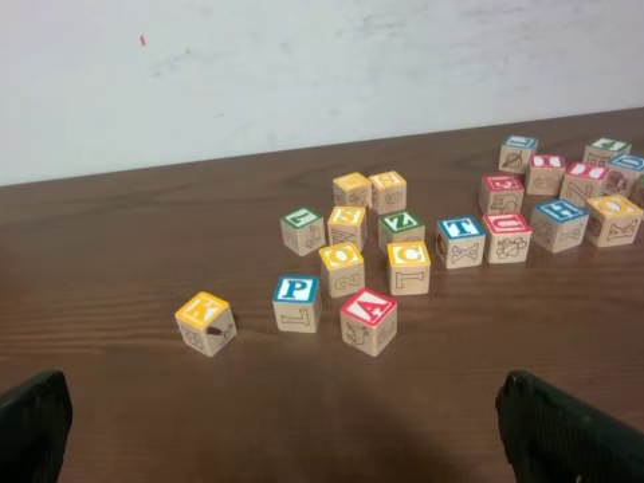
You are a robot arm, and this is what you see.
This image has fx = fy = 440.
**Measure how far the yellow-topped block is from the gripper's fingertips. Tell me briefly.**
The yellow-topped block sits 21.9 cm from the gripper's fingertips.

